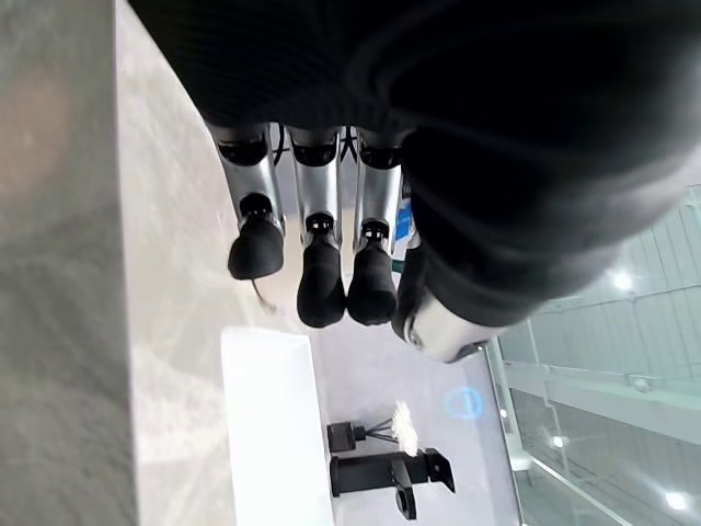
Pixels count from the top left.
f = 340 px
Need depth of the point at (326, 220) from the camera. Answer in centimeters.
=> Maybe 14.7 cm.
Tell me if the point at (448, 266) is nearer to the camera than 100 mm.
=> yes
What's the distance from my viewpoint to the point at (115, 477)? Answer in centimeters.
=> 15.3 cm.
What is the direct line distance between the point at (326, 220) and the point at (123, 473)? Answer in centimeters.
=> Estimated: 14.4 cm.
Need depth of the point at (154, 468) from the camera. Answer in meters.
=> About 0.150 m from the camera.
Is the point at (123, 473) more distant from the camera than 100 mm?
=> yes
